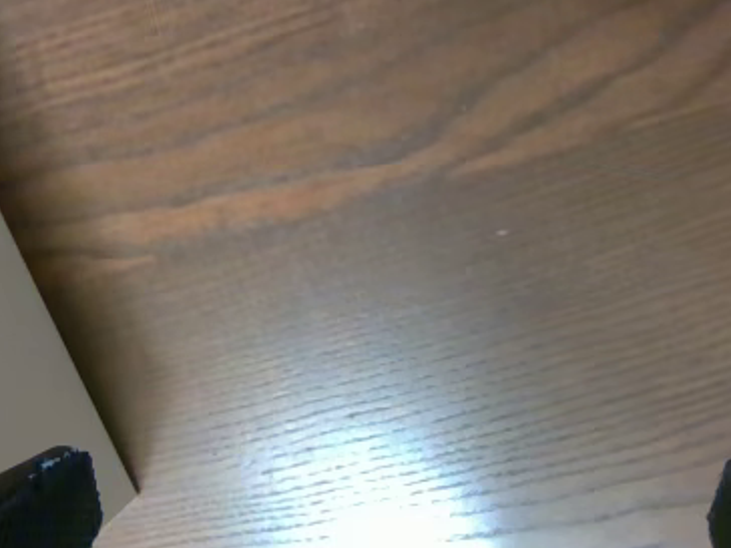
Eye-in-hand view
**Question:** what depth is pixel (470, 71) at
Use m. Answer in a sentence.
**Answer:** Seen from the camera, pixel (470, 71) lies at a depth of 0.271 meters.

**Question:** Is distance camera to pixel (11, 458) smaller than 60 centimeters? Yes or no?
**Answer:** Yes

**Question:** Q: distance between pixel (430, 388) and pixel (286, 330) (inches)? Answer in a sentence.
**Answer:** Pixel (430, 388) and pixel (286, 330) sit about 2.8 inches from each other.

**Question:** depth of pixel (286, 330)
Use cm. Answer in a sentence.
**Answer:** Pixel (286, 330) lies at roughly 29.8 centimeters from the camera.

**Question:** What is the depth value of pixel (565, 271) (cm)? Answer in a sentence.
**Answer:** The z-distance from the camera to pixel (565, 271) is 27.6 centimeters.

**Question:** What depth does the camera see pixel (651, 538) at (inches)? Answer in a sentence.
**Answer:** Looking through the camera, pixel (651, 538) is about 11.2 inches away.

